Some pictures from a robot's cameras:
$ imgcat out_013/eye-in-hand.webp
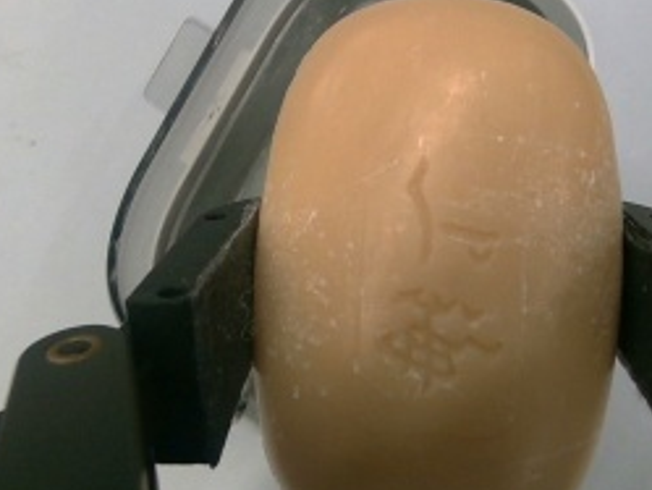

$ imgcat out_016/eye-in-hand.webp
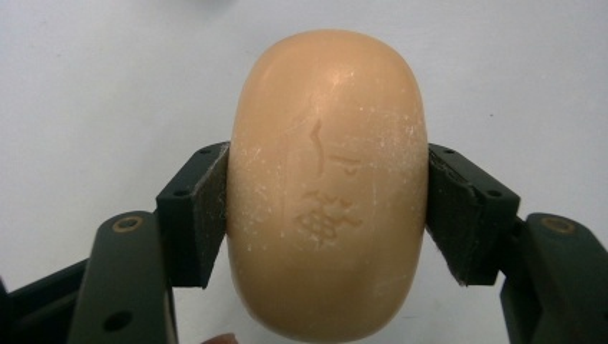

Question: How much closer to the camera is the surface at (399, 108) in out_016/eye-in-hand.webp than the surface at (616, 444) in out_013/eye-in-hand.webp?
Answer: 78 mm.

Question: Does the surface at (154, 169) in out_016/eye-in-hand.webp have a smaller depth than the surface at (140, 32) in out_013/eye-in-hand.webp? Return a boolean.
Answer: True

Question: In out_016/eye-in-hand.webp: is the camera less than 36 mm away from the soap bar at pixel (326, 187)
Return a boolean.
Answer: False

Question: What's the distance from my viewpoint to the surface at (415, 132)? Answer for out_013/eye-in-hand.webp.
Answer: Approximately 80 mm.

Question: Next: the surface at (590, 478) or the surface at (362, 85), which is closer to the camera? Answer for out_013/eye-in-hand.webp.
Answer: The surface at (362, 85).

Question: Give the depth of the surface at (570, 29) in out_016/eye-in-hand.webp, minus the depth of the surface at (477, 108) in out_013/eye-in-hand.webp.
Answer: 103 mm.

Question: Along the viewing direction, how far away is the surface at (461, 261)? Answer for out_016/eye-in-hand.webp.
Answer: Approximately 80 mm.

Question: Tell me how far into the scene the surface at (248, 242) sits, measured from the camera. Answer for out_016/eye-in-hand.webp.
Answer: Approximately 85 mm.

